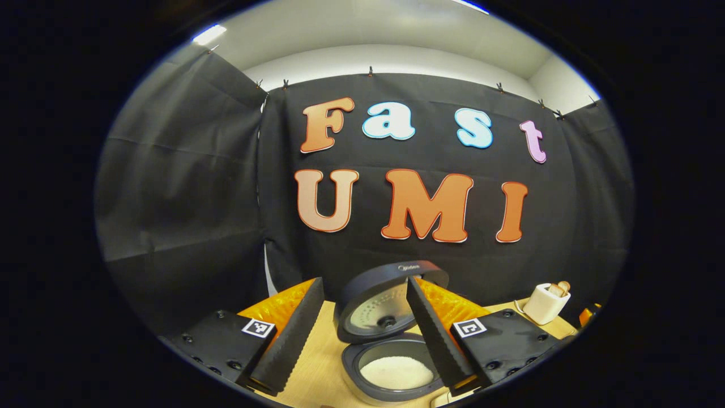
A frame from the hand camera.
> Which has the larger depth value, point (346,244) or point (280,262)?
point (280,262)
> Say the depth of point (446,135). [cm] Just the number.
66.4
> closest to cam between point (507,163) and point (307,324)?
point (307,324)
